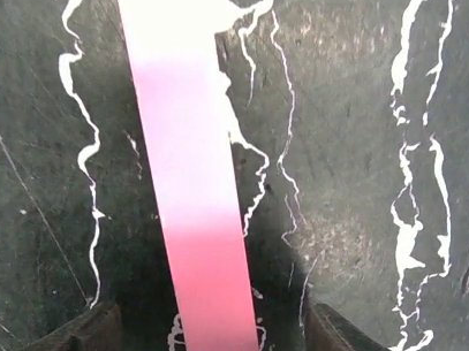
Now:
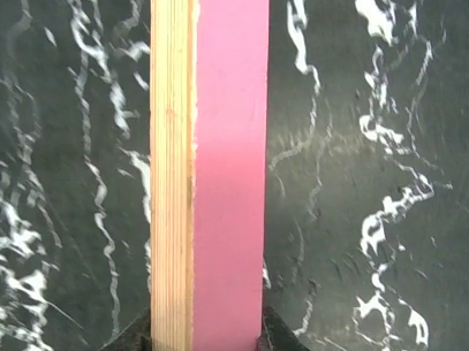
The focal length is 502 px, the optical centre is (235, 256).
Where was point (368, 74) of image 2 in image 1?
out of view
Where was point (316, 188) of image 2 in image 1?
out of view
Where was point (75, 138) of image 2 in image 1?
out of view
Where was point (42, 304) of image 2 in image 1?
out of view
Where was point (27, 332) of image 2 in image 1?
out of view
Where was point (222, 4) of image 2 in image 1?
out of view
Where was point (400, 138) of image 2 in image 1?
out of view
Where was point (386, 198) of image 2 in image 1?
out of view
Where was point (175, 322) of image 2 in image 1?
moved
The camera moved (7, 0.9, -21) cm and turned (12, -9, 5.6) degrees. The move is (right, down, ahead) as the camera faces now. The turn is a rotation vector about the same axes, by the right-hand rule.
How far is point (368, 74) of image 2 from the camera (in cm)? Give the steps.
In image 1: out of view, so can't triangulate
Depth ≈ 33.5 cm
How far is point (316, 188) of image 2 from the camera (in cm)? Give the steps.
In image 1: out of view, so can't triangulate
Depth ≈ 34.5 cm
